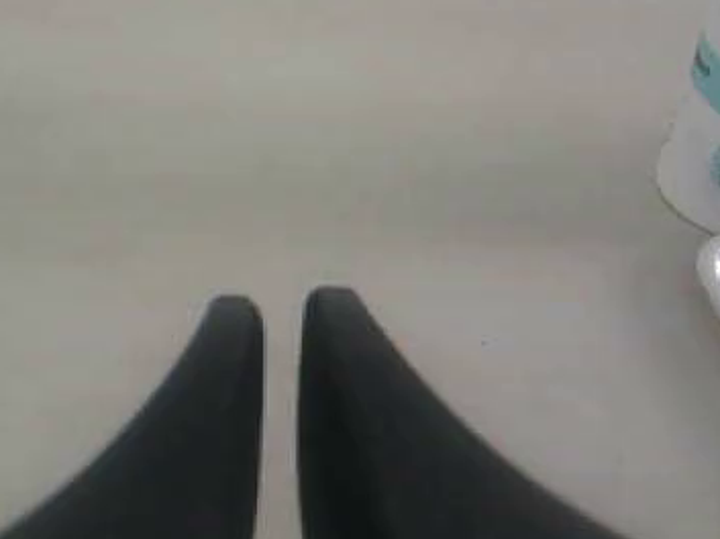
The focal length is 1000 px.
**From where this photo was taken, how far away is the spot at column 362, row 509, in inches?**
It's about 3.1in away.

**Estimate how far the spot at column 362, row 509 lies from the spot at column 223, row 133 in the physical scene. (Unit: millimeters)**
424mm

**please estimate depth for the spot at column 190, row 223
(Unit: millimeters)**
Depth: 433mm.

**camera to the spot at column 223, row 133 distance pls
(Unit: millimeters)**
Around 490mm.

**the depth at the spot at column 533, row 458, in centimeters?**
I'd say 35.4cm.

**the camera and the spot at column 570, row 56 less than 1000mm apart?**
yes

